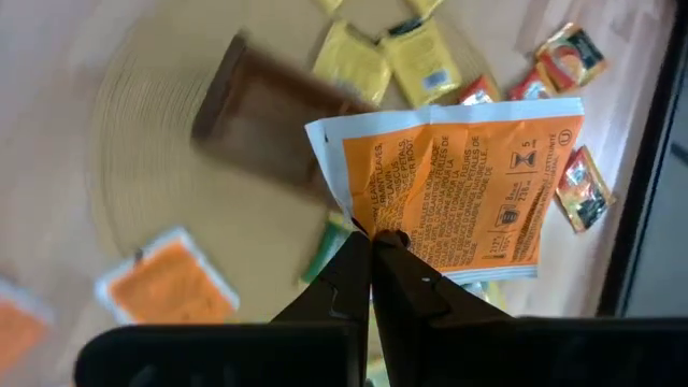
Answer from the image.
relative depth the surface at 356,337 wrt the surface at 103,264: -0.202 metres.
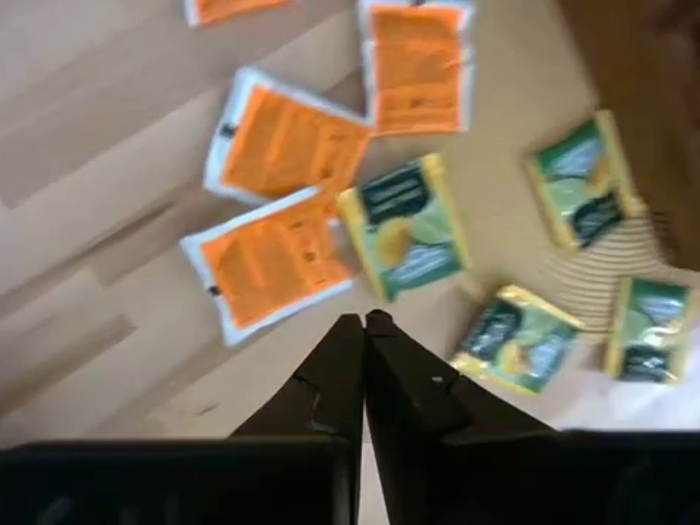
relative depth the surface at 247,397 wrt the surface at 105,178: 0.044 metres.
